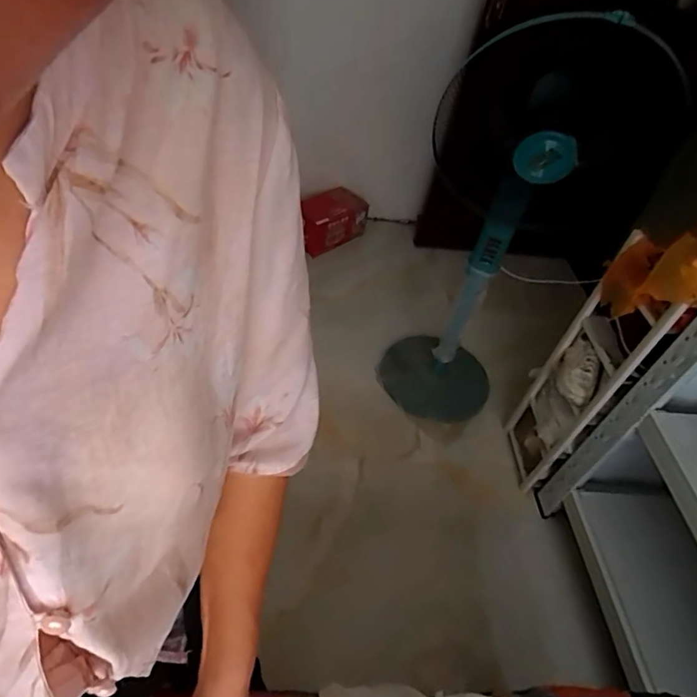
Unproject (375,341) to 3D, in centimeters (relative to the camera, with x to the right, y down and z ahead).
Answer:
(9.5, -2.4, 182.7)

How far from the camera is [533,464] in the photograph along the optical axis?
1.49m

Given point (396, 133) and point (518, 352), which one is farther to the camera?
point (396, 133)

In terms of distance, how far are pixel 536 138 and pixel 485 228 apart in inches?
14.01

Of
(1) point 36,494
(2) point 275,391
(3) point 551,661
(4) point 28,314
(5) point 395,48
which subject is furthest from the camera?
(5) point 395,48

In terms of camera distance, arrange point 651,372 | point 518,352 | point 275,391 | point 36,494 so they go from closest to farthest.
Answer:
point 36,494 < point 275,391 < point 651,372 < point 518,352

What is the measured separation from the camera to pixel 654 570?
1.05m

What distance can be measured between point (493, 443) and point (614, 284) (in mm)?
679

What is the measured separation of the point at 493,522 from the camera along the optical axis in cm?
153.4

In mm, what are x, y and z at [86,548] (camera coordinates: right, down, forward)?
(-120, 91, 218)

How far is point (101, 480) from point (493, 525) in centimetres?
149.8

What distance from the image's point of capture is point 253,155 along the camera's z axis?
0.782 feet

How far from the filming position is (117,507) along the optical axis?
230 mm

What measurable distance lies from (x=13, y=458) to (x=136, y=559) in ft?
0.29

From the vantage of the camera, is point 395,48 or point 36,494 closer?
point 36,494

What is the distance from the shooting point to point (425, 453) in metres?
1.59

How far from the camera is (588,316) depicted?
126.3cm

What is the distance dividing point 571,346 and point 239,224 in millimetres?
1251

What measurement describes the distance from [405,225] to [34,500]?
7.342 ft

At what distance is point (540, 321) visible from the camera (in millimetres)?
1487

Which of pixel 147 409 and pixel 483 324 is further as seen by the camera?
pixel 483 324

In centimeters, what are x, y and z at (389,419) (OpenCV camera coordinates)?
(13.5, 24.2, 169.6)

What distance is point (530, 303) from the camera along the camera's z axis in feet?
5.07
